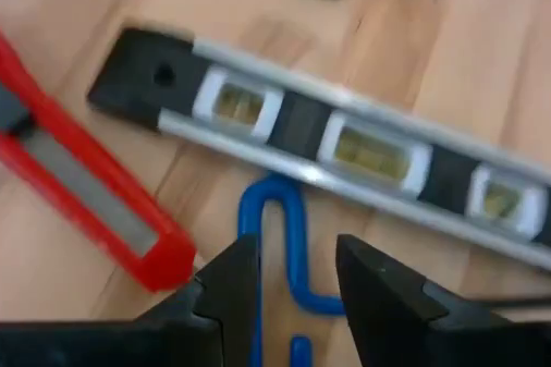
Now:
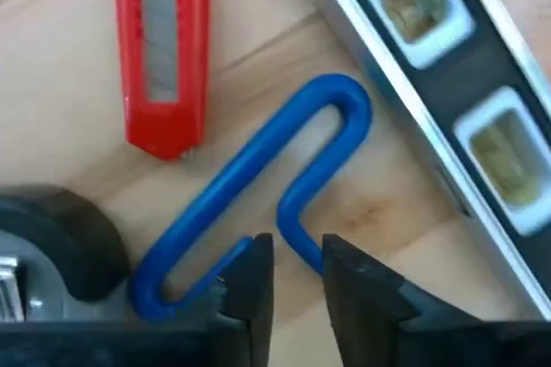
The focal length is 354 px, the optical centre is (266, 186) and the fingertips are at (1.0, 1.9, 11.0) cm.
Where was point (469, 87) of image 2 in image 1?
[310, 124]
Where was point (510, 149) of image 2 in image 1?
[365, 150]
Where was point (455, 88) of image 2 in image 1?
[302, 130]
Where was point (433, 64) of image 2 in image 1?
[274, 126]
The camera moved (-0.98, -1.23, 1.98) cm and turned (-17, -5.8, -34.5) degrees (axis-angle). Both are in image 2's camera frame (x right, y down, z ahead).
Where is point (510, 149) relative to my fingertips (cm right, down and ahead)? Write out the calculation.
Same point in image 1: (365, 150)
Lens distortion: small
With the camera's turn undone = (365, 150) rotated by (17, 5.8, 34.5) degrees = (445, 123)
Disparity in x = 445 − 510 = -65 px
Pixels from centre = 445 − 266 = 179 px
Depth = (focal length × move right − pixels from centre × move ahead) ÷ disparity = (354 × (-0.98) − 179 × 1.98) ÷ (-65) = (-346.92 − 354.42) ÷ (-65) = -701.34 ÷ (-65) = 10.8 cm
Right of the camera = (x − centre x) × depth ÷ focal length = (510 − 266) × 10.8 ÷ 354 = 7.4 cm
Down from the camera = (y − centre y) × depth ÷ focal length = (149 − 186) × 10.8 ÷ 354 = -1.1 cm
Offset = (right, down, depth) − fingertips = (7.4, -1.1, 10.8) − (1.0, 1.9, 11.0) = (6.4, -3.0, -0.2) cm
Would closing now pinch that exact spot? no
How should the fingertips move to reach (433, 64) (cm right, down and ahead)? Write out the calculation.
Same point in image 1: (274, 126)
Lens distortion: small
With the camera's turn undone = (274, 126) rotated by (17, 5.8, 34.5) degrees = (380, 43)
Disparity in x = 380 − 433 = -53 px
Pixels from centre = 380 − 266 = 114 px
Depth = (focal length × move right − pixels from centre × move ahead) ÷ disparity = (354 × (-0.98) − 114 × 1.98) ÷ (-53) = (-346.92 − 225.72) ÷ (-53) = -572.64 ÷ (-53) = 10.8 cm
Right of the camera = (x − centre x) × depth ÷ focal length = (433 − 266) × 10.8 ÷ 354 = 5.1 cm
Down from the camera = (y − centre y) × depth ÷ focal length = (64 − 186) × 10.8 ÷ 354 = -3.7 cm
Offset = (right, down, depth) − fingertips = (5.1, -3.7, 10.8) − (1.0, 1.9, 11.0) = (4.1, -5.6, -0.2) cm
Would closing now pinch that exact spot? no
